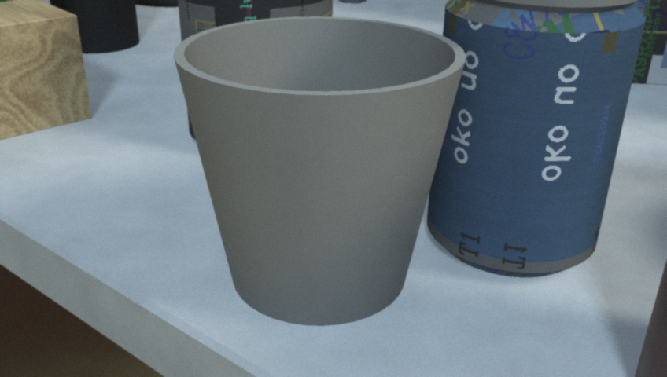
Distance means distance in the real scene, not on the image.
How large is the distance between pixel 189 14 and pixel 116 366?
0.938 meters

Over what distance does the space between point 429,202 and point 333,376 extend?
0.286 ft

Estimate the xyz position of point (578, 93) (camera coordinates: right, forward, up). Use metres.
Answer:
(0.074, 0.208, 0.029)

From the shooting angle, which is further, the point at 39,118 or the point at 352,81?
the point at 39,118

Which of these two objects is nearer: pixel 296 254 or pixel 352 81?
pixel 296 254

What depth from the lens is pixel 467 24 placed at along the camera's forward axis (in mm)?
214

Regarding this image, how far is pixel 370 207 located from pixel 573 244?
0.274 ft

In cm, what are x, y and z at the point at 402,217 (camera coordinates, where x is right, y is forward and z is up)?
(2.1, 20.5, -0.9)

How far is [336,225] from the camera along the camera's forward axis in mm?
195

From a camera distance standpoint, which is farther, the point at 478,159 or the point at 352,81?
the point at 352,81

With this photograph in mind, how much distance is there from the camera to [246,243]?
0.681ft

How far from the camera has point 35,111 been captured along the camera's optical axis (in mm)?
357

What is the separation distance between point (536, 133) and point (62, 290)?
0.186 m

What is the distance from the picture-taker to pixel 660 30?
17.06 inches

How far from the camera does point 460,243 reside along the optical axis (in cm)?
24.3

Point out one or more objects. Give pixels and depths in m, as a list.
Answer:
- cup (318, 155): 0.181 m

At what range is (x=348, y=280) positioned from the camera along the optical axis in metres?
0.209

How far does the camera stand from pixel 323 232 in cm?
19.6
